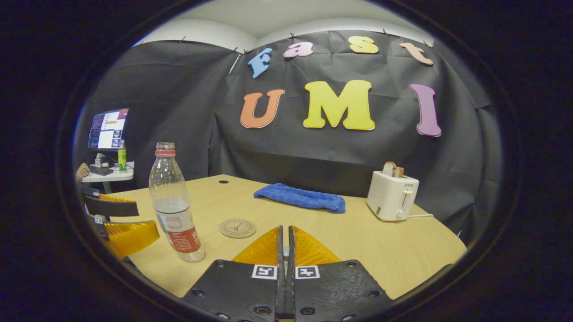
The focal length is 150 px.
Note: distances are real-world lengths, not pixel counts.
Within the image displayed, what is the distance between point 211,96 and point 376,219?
1.302 metres

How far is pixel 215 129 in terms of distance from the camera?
2.947 ft

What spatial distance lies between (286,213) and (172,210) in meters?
0.339

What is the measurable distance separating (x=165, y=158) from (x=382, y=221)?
1.808 ft

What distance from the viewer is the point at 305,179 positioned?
0.679m

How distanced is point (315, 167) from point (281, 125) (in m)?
0.311

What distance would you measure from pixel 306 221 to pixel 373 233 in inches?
7.66

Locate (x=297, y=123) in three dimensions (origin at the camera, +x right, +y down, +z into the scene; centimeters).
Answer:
(4.6, -23.6, 69.6)

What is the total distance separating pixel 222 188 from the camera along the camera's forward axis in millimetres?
586

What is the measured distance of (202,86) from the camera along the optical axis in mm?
814

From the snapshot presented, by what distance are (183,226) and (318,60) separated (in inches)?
39.10

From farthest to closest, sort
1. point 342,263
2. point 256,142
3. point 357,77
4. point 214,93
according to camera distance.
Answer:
point 214,93 > point 256,142 > point 357,77 > point 342,263

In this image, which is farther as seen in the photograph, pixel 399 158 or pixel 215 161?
pixel 215 161

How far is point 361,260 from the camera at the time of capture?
18.7cm

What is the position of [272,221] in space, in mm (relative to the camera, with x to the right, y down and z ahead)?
(-42, 177, 358)

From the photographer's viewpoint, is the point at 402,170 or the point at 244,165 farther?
the point at 244,165

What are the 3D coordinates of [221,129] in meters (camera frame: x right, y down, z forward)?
(-0.463, -0.276, 0.886)

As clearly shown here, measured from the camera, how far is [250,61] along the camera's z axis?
2.861 feet

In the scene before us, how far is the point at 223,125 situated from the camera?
873 millimetres

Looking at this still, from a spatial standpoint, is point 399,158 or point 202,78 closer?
point 399,158

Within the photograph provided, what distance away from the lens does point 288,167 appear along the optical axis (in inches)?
28.00

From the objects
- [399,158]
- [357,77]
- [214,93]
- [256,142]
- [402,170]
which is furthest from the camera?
[214,93]

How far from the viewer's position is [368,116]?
52.2 centimetres
